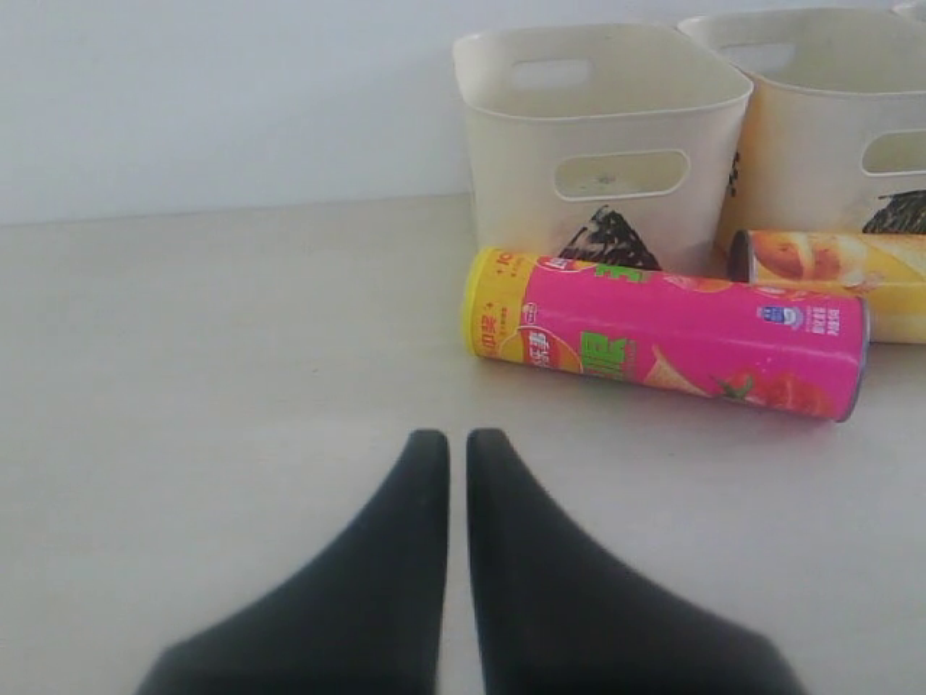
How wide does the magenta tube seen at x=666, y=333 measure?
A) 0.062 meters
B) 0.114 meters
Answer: A
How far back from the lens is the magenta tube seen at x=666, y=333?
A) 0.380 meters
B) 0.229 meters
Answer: A
